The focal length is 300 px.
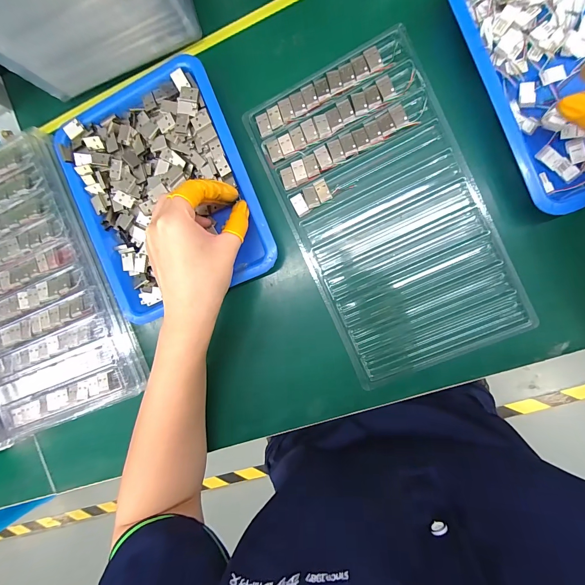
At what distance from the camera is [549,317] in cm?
27.5

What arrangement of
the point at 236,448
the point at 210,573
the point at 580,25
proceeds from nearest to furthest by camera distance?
1. the point at 210,573
2. the point at 580,25
3. the point at 236,448

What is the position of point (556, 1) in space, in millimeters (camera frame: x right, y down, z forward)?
(214, -235, 245)

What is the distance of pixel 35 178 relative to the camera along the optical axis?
1.028ft

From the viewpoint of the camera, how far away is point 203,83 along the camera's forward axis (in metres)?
0.279

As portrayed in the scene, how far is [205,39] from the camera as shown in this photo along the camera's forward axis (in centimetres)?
28.0

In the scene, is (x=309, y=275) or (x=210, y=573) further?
(x=309, y=275)

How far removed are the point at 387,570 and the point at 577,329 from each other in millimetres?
251

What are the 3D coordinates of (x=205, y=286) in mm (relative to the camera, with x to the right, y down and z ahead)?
(-68, -5, 238)

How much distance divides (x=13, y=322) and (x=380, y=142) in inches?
16.47

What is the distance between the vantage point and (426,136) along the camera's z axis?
27.2cm

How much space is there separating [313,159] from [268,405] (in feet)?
0.823

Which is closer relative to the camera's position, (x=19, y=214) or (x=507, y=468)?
(x=507, y=468)

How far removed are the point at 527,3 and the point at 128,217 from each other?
0.394 m

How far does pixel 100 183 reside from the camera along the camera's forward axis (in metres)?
0.306

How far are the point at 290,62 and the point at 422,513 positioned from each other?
39.5 cm

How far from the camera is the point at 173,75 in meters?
0.281

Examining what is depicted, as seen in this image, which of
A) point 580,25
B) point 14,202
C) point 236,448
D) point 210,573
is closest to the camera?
point 210,573

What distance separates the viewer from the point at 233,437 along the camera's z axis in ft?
1.046

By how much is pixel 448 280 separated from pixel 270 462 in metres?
0.377

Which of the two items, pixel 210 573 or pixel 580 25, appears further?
pixel 580 25

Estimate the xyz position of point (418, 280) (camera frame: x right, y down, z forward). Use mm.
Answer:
(121, -11, 291)

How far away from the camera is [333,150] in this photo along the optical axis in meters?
0.281
